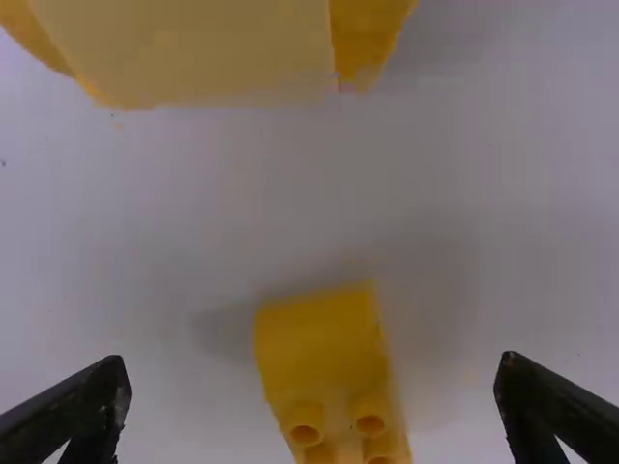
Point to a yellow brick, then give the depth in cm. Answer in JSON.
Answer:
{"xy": [324, 353], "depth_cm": 8.7}

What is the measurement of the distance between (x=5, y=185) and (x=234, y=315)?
65mm

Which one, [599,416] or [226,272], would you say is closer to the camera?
[599,416]

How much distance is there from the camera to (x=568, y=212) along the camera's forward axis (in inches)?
3.46

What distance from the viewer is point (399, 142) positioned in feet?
0.270

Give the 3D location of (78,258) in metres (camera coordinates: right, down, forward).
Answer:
(-0.061, 0.006, 0.100)

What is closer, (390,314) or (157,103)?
(157,103)

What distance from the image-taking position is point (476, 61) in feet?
0.243

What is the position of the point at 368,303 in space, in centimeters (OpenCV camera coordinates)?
(1.4, 1.6, 9.3)

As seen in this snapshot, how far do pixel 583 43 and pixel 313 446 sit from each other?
10.8 centimetres

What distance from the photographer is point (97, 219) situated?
9.4 centimetres

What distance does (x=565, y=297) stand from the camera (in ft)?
0.325

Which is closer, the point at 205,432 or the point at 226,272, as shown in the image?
the point at 226,272

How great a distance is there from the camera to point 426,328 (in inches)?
4.16

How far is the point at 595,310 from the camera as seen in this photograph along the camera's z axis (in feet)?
0.330

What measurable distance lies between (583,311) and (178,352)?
0.377ft

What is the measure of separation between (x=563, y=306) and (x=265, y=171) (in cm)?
8.6

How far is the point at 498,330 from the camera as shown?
0.105m
